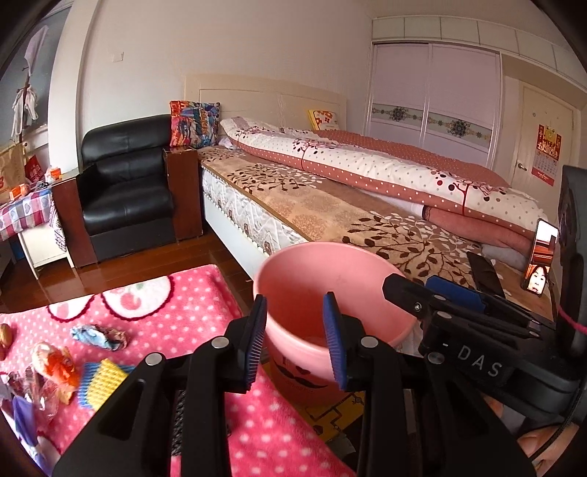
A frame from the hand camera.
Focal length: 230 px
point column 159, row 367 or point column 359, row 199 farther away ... Point column 359, row 199.
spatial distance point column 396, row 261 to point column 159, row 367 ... 41 cm.
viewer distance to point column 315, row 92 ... 197 cm.
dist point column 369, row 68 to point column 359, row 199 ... 286 cm.
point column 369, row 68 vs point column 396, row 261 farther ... Point column 369, row 68.
